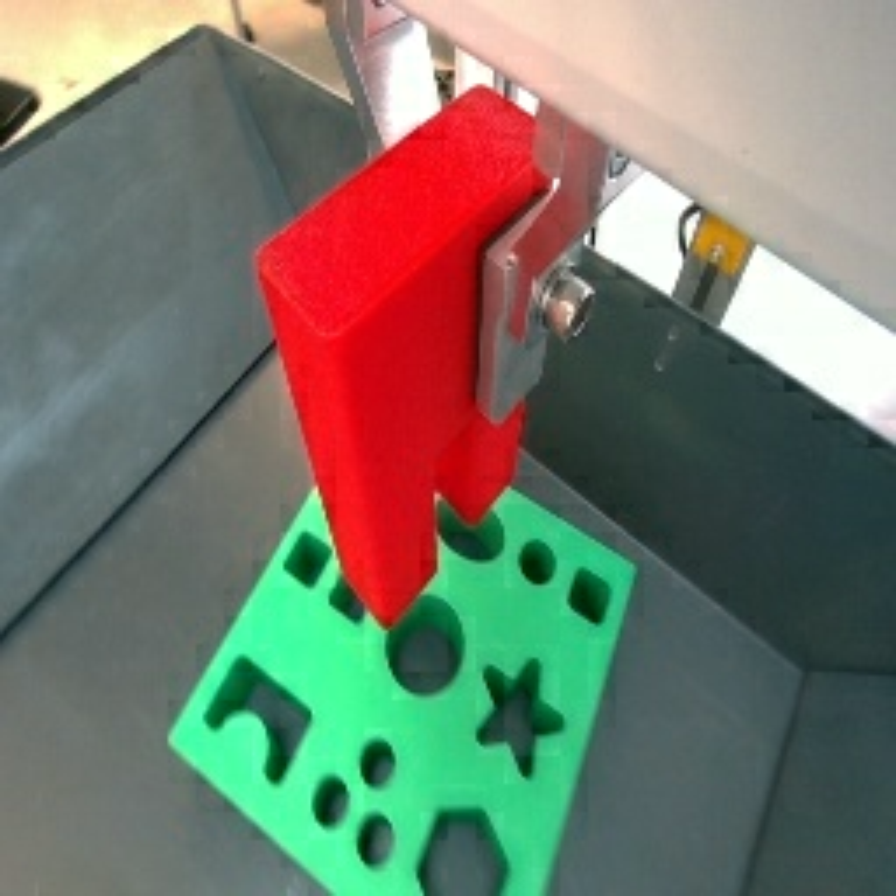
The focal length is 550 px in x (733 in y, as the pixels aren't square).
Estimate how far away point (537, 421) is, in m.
0.472
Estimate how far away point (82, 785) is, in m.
0.372
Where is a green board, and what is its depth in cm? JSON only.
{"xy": [442, 750], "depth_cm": 33.7}
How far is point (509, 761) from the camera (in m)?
0.335
